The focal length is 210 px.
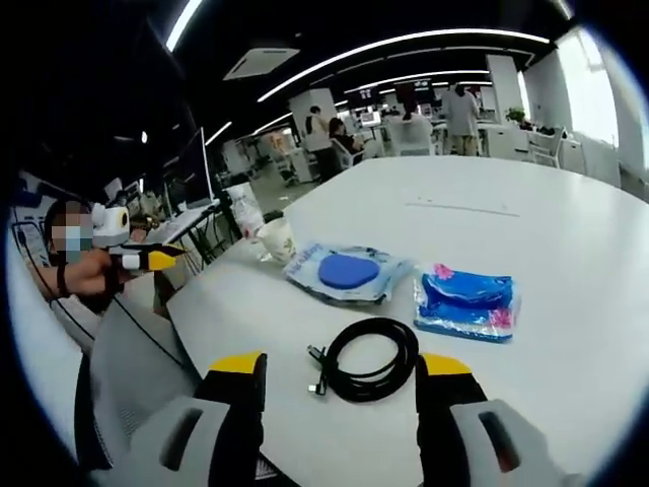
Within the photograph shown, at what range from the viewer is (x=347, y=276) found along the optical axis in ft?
1.11

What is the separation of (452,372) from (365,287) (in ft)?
0.78

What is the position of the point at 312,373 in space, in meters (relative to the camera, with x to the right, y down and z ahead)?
(-0.026, 0.140, 0.224)

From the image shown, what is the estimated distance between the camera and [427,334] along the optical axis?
226 mm

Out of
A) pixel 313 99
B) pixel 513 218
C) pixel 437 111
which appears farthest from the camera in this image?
pixel 313 99

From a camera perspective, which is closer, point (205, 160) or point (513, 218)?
point (513, 218)

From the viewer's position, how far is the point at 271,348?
0.888ft

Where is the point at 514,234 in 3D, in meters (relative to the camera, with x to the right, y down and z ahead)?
(0.347, -0.039, 0.306)

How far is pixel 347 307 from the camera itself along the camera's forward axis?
0.30 m

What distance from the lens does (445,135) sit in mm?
2309

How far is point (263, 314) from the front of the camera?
0.33m

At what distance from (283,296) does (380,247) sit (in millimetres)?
200

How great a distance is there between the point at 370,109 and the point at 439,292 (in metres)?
3.76

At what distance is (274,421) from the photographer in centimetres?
17.9

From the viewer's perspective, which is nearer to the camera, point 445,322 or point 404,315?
point 445,322

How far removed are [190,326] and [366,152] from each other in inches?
118.53

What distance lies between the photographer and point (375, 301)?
0.887 feet
